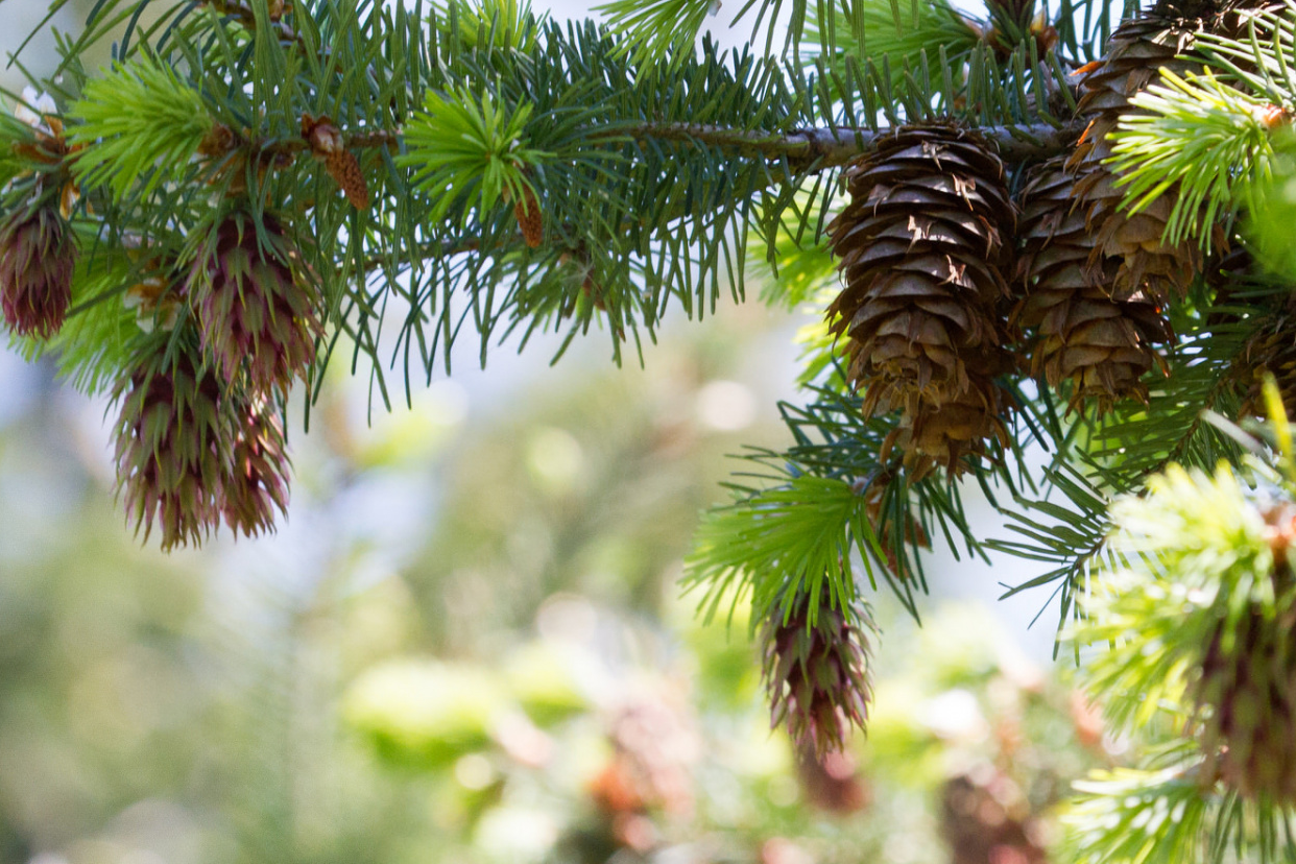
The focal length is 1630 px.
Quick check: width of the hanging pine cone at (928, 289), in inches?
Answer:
About 1.3 in
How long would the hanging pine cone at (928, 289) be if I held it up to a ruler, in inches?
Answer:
About 2.8 in
